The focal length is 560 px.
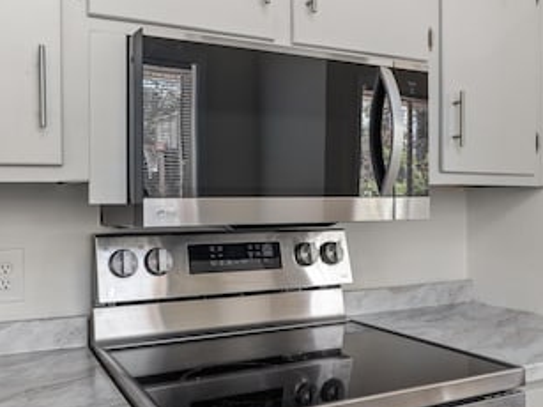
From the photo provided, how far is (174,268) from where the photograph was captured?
4.84ft

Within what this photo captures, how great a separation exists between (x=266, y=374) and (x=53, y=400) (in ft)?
1.49

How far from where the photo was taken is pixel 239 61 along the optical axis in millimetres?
1226

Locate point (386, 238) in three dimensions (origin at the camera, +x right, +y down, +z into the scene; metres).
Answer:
(0.40, 0.12, 2.02)

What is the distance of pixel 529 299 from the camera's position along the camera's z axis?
2.02 m

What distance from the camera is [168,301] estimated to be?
1456 mm

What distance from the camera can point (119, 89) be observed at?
123 cm

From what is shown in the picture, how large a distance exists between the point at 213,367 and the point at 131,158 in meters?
0.52

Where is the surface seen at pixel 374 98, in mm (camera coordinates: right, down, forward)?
(244, -256, 1393)

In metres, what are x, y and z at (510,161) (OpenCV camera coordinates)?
(0.75, -0.13, 1.86)

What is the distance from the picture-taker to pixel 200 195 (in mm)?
1183

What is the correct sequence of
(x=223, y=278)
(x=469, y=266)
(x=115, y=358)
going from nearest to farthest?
(x=115, y=358), (x=223, y=278), (x=469, y=266)

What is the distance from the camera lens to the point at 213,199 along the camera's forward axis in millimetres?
1198

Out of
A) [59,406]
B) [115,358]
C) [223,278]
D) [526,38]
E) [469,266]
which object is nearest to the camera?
[59,406]

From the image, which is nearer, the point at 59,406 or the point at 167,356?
the point at 59,406

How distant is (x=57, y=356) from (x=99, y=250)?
28 cm

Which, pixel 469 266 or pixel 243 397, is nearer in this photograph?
pixel 243 397

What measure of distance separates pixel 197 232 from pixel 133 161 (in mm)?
412

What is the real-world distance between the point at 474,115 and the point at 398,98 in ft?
1.59

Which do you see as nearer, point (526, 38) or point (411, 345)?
point (411, 345)

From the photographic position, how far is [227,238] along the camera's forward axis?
61.9 inches

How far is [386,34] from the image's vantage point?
5.26 feet

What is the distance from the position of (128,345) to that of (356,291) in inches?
32.3
